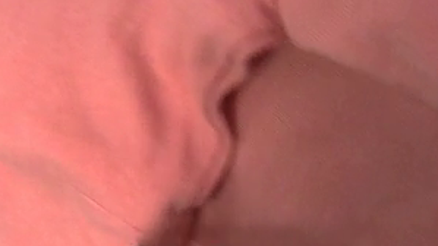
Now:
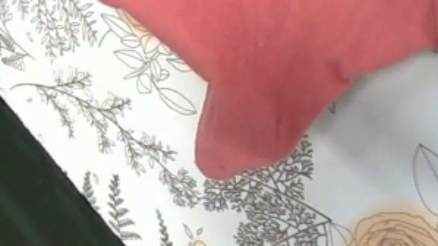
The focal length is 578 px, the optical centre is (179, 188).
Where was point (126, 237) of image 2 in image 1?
out of view
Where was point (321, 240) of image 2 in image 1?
out of view
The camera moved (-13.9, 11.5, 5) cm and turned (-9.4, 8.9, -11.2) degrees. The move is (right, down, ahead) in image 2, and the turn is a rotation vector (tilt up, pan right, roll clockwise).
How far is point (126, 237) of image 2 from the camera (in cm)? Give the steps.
In image 1: out of view, so can't triangulate
Depth by eye ≈ 29.3 cm
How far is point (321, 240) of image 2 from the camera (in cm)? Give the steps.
In image 1: out of view, so can't triangulate
Depth by eye ≈ 22.5 cm
